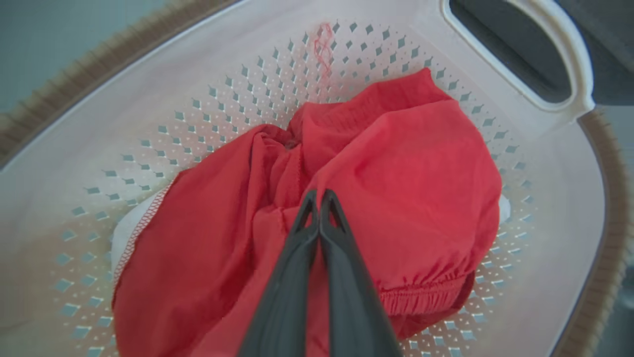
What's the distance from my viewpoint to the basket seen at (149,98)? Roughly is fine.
0.13 m, roughly.

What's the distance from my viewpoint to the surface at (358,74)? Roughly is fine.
0.22 m, roughly.

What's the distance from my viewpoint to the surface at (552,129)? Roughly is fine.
0.15 m, roughly.

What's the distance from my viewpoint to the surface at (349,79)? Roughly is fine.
0.22 m, roughly.

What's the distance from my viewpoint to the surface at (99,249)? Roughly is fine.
0.14 m, roughly.

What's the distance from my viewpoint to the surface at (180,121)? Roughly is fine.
0.16 m, roughly.

